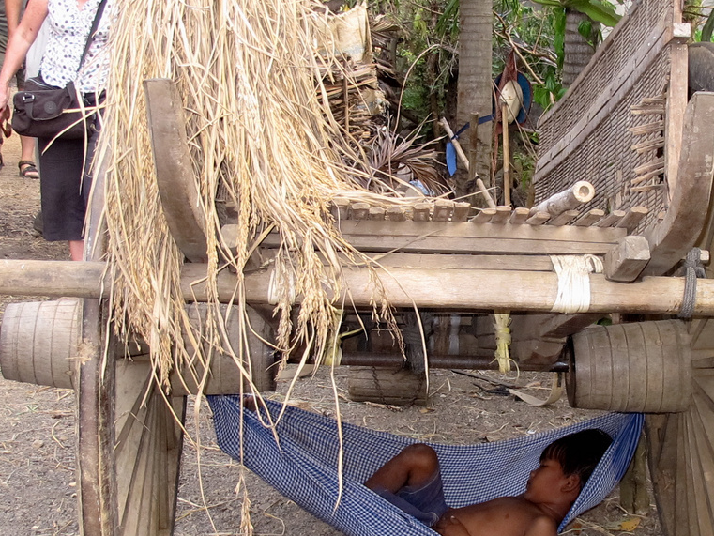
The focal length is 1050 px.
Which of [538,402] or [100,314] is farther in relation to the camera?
[538,402]

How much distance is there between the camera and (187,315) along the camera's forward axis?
2.27m

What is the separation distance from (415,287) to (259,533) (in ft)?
5.95

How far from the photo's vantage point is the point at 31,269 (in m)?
2.19

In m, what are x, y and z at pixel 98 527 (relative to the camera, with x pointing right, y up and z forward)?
(-0.54, -0.54, 2.23)

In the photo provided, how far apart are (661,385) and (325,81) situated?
114 cm

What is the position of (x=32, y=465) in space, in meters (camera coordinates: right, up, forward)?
(-1.24, -0.76, 4.14)

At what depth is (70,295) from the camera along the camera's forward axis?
218 cm

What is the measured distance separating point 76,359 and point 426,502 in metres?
1.49

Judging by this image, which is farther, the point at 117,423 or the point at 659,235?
the point at 117,423

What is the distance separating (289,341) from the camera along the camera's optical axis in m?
2.60

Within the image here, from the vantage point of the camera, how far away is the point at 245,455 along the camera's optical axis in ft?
10.4

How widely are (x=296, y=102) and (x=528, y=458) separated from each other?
183cm

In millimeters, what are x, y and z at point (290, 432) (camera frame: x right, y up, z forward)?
(-207, -512, 3286)

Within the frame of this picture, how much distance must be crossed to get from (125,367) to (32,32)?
186cm

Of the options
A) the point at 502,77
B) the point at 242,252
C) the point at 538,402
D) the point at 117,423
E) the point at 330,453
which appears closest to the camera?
the point at 242,252

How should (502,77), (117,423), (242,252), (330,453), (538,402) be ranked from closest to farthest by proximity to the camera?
1. (242,252)
2. (117,423)
3. (330,453)
4. (538,402)
5. (502,77)

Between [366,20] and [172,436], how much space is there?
1.31 m

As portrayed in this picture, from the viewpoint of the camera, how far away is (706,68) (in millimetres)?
2527

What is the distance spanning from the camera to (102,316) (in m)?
2.24

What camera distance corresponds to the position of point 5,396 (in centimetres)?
489

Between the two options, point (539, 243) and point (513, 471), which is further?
point (513, 471)

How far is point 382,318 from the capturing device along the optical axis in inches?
100
